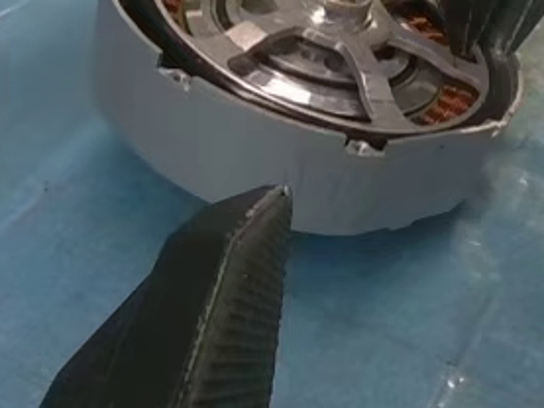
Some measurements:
1. What's the 3D distance the surface at (63, 305) to the spoked rotor at (319, 36) in cm? A rough figure will do.
8 cm.
2. How far is the spoked rotor at (319, 36) from me, looking through this camera in cm? A rough figure will do.
16 cm.
3. Would you say the surface at (389, 167) lies more than 9 cm from where the camera is? True or false?
True.
4. Tell me the distance between the camera and the surface at (431, 350). Use cm. A rough figure will do.
16 cm.
